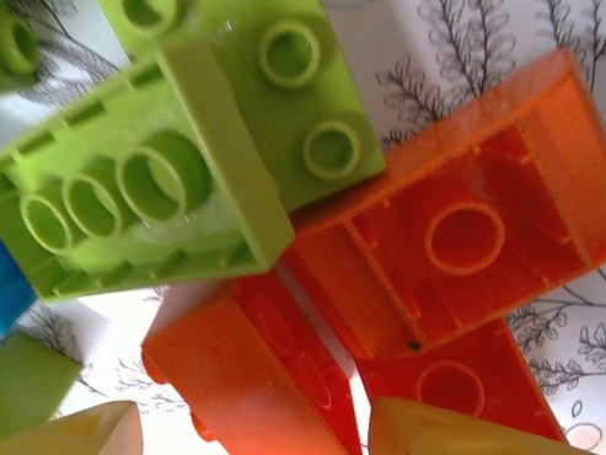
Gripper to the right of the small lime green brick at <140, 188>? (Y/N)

Y.

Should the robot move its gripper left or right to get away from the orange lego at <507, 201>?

left

